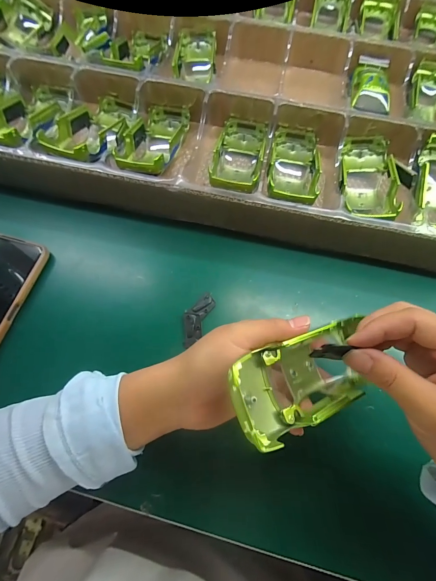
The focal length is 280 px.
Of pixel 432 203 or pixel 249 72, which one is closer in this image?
pixel 432 203

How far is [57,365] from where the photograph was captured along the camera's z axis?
289 mm

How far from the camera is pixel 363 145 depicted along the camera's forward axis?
1.141 feet

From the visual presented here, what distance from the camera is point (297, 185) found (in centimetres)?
33.2

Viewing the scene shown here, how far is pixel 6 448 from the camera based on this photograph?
17.8cm

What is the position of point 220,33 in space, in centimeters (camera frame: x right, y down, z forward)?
(0.4, -35.4, 38.7)

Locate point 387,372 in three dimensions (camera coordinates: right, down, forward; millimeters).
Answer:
(97, 47, 162)

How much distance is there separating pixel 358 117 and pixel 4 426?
440 millimetres

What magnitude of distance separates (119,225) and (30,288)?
0.385ft

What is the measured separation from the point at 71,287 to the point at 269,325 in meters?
0.23

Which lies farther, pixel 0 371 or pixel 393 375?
pixel 0 371

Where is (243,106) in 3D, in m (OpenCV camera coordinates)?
(0.030, -0.221, 0.339)

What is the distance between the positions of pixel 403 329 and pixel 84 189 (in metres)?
0.32

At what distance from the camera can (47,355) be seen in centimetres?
28.5

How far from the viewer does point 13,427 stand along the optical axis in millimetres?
186

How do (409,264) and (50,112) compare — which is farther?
(50,112)

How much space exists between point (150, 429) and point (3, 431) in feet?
0.31

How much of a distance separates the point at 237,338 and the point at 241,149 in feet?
0.86

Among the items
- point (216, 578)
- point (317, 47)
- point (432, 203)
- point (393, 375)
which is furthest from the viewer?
point (317, 47)

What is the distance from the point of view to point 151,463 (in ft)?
0.96

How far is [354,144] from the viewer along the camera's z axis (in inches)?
13.81

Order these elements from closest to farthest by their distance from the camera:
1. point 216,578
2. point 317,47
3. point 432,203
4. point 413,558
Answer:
point 413,558
point 216,578
point 432,203
point 317,47

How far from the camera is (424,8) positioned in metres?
0.44
